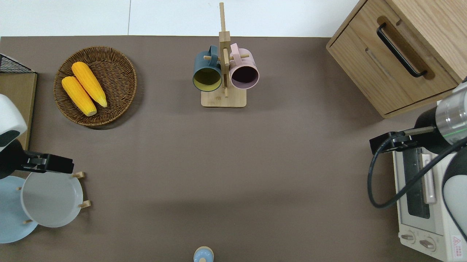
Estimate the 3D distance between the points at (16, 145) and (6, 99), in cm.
8.2
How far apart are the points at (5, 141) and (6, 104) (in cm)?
5.1
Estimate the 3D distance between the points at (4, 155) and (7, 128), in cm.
6.3
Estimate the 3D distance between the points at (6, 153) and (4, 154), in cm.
0.4
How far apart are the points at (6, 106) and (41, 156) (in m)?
0.131
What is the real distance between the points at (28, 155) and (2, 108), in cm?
10.4
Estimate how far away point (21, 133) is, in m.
0.354
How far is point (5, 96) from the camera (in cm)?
36.1
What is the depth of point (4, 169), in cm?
38.0
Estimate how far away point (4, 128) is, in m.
0.337
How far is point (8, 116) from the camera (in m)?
0.343
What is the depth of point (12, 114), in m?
0.346
